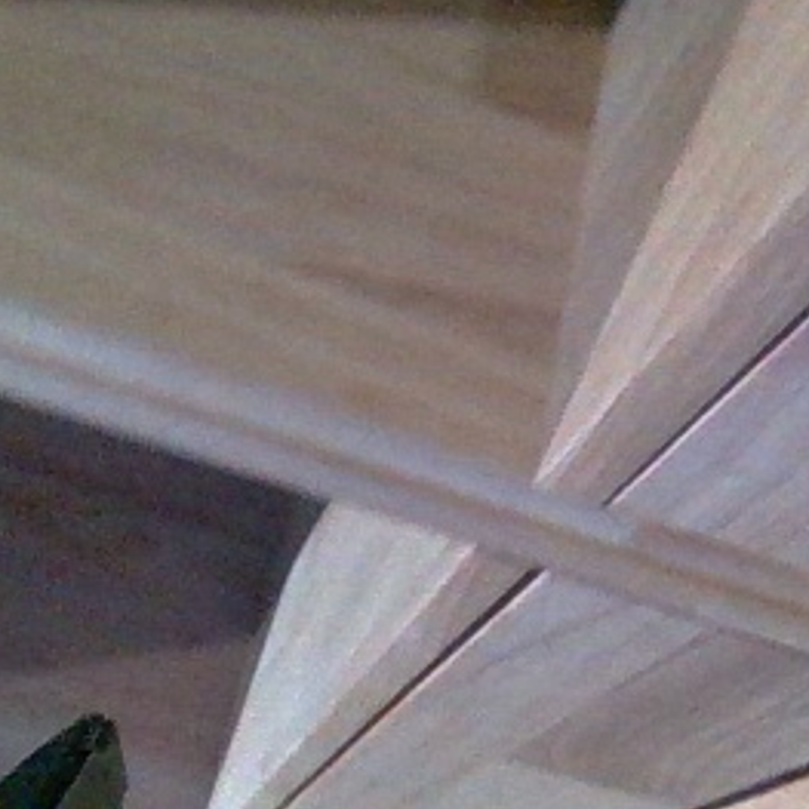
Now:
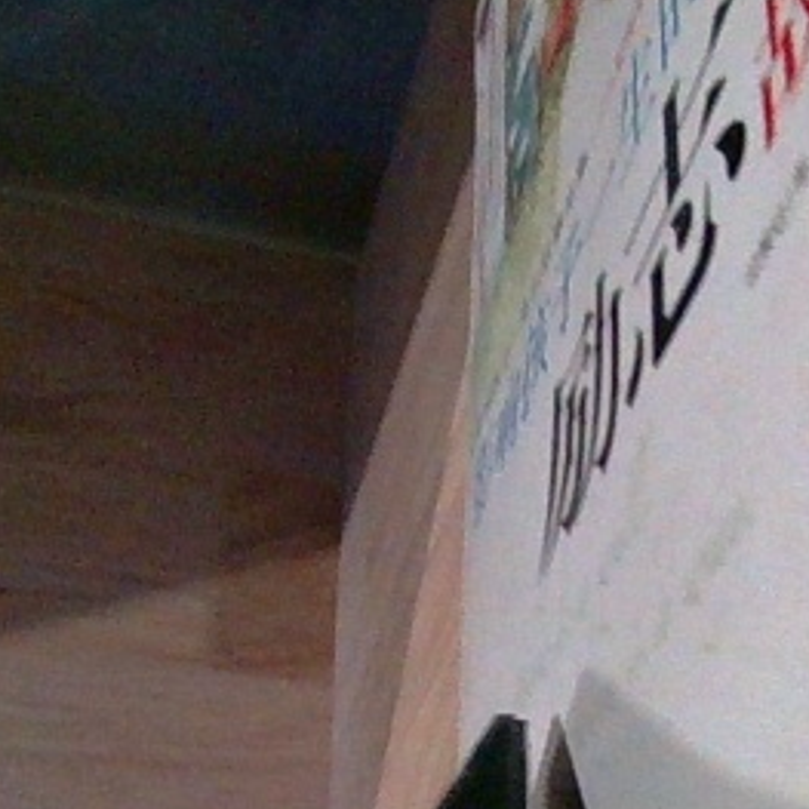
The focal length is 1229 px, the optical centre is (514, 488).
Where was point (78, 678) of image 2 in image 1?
[347, 68]
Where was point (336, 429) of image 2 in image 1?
out of view
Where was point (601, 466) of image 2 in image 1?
out of view
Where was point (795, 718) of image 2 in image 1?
out of view
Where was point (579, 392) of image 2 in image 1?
out of view
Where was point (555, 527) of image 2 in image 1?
out of view
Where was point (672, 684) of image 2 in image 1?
out of view
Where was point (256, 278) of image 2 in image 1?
out of view
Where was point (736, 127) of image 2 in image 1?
out of view
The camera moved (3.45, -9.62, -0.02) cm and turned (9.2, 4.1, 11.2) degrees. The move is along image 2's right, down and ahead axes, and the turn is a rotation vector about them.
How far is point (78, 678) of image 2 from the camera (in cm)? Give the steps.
In image 1: (347, 68)
Lens distortion: small
With the camera's turn undone = (347, 68) rotated by (-9.2, -4.1, -11.2) degrees = (207, 320)
Disparity in y = 320 - 678 = -358 px
Pixels from centre = 320 - 488 = -168 px
Depth = (focal length * move down - pixels from centre * move ahead) / disparity = (1229 * (-9.62) - (-168) * (-0.02)) / (-358) = (-11822.98 - 3.36) / (-358) = -11826.34 / (-358) = 33.0 cm
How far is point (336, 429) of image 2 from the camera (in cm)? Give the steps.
In image 1: out of view, so can't triangulate
Depth: about 41.4 cm
